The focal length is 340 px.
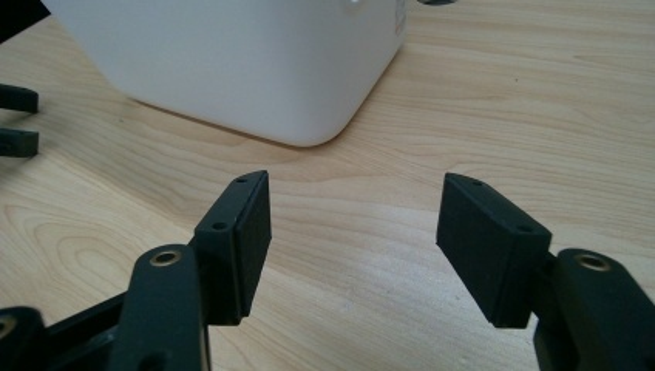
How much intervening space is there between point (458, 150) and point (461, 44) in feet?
0.413

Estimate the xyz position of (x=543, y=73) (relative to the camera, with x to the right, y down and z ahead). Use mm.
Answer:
(162, -84, 250)

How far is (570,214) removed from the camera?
0.180 m

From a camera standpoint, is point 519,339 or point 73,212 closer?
point 519,339

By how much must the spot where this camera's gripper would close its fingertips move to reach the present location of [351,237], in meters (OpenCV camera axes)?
(0.005, 0.023, 0.081)

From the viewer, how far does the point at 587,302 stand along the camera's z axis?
56mm

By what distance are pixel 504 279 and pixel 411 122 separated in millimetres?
182

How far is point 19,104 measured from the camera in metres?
0.325

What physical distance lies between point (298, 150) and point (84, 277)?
6.25 inches

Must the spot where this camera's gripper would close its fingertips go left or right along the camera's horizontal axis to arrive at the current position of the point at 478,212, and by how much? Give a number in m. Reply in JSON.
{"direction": "right", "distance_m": 0.029}

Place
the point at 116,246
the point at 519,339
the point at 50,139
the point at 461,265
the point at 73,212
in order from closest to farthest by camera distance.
the point at 461,265
the point at 519,339
the point at 116,246
the point at 73,212
the point at 50,139

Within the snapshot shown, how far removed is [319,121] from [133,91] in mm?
183

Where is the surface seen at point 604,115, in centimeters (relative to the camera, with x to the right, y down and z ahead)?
(18.1, -4.6, 21.8)

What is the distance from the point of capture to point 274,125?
0.220 meters

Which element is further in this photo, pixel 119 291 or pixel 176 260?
pixel 119 291

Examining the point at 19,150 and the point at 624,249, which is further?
the point at 19,150

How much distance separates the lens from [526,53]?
26.9 cm

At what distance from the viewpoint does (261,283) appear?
0.608ft

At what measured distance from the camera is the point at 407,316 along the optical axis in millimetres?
163

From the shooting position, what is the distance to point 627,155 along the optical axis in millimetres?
196

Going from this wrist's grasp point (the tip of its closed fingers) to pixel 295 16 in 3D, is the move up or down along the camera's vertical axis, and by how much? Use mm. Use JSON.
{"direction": "up", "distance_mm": 86}

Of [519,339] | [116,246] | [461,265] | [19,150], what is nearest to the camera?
[461,265]

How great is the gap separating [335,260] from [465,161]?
10.4 centimetres

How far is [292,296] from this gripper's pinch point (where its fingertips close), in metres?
0.088

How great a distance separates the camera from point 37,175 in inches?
10.91

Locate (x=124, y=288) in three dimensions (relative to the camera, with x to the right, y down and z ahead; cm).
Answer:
(-12.0, 6.1, 19.8)

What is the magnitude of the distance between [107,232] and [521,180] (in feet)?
0.881
